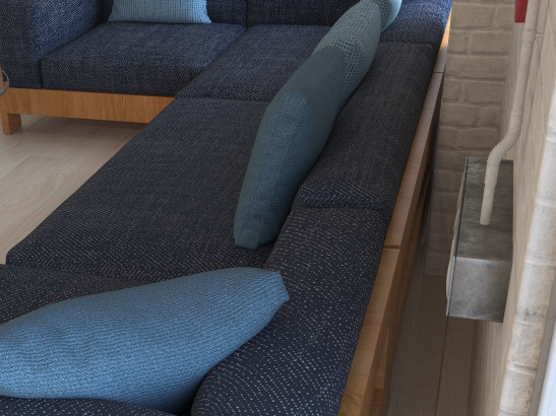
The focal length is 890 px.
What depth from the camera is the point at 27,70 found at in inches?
163

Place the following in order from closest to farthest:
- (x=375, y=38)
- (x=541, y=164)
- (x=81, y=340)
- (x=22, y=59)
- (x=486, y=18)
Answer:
(x=541, y=164), (x=81, y=340), (x=486, y=18), (x=375, y=38), (x=22, y=59)

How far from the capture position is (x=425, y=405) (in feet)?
7.75

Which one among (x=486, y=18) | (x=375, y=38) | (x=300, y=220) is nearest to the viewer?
(x=300, y=220)

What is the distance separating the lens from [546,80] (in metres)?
1.09

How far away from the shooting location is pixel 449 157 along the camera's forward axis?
286 centimetres

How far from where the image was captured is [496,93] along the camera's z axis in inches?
108

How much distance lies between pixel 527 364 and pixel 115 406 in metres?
0.60

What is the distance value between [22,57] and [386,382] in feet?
8.87

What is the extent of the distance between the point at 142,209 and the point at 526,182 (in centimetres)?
144

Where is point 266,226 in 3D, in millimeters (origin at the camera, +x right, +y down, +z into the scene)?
(-29, 49, 2249)

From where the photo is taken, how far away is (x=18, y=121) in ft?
14.4

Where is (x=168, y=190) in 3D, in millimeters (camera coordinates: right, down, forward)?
(-321, -51, 2585)

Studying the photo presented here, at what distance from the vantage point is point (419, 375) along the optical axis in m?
2.49

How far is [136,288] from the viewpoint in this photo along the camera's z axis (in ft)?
5.02

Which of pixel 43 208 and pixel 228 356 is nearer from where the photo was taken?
pixel 228 356

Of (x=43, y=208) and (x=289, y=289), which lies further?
(x=43, y=208)

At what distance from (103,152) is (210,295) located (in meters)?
2.74

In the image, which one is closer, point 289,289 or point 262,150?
point 289,289

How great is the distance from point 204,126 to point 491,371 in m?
1.87

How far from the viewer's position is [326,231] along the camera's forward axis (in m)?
1.84

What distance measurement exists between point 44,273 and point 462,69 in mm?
1389

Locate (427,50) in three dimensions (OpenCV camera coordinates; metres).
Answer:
(0.51, -0.54, 3.19)
